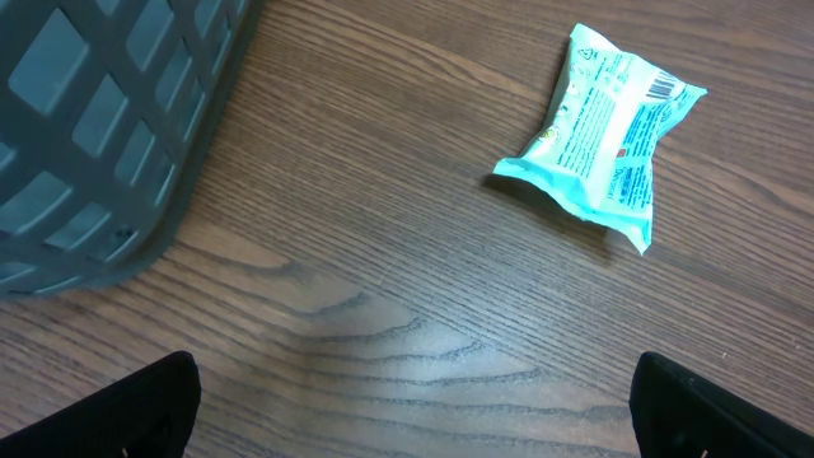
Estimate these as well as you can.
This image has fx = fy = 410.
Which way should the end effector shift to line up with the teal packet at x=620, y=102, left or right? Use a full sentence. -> Relative to the gripper, the teal packet at x=620, y=102 is on the right.
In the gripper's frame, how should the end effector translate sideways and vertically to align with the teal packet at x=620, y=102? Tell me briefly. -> You'd move 118 millimetres to the right and 35 millimetres up.
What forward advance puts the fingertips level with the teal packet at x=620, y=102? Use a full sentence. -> The fingertips would draw even with the teal packet at x=620, y=102 after a forward move of 167 millimetres.
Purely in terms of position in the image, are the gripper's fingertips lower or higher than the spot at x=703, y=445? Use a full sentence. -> The gripper's fingertips are higher in the image.
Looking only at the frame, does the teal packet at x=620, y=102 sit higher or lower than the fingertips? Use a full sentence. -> In the frame, the teal packet at x=620, y=102 appears higher than the fingertips.
